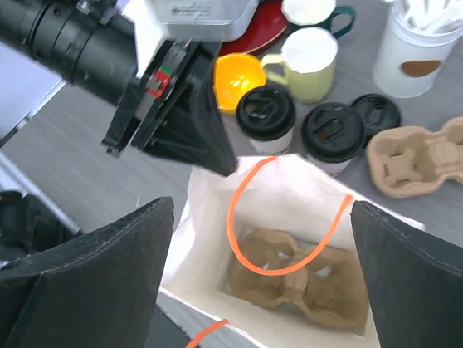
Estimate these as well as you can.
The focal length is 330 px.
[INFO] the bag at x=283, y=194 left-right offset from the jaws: right 0.8 in
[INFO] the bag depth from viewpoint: 13.8 in
